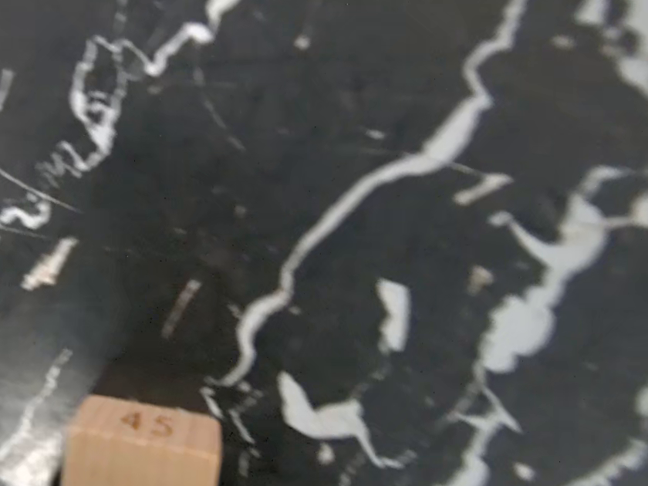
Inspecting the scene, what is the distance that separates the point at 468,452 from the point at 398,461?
0.011 m

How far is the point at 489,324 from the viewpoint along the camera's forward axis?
0.313 ft

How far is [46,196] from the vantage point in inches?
3.06

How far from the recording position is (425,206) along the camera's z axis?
92 millimetres

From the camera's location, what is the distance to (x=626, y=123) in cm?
9.7

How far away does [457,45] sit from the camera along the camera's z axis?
9.0 centimetres

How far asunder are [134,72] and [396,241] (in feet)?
0.160

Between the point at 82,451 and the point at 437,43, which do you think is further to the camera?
the point at 437,43

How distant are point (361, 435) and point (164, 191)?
0.164ft

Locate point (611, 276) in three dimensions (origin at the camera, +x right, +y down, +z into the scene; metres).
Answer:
(0.040, 0.005, 0.099)

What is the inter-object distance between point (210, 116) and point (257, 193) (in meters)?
0.014

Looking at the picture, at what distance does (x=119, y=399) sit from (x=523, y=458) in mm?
66

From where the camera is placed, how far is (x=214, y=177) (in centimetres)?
8.4

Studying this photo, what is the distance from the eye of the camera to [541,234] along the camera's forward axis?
3.77 inches

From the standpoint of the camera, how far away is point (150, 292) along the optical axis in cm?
8.3

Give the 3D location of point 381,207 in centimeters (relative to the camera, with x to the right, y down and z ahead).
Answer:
(0.8, -0.5, 9.0)

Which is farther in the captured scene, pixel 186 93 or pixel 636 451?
pixel 636 451

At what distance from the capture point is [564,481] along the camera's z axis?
101mm

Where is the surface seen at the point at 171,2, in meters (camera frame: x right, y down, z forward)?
(-0.024, -0.036, 0.080)

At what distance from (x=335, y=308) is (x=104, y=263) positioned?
0.039m

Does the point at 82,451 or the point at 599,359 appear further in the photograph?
the point at 599,359
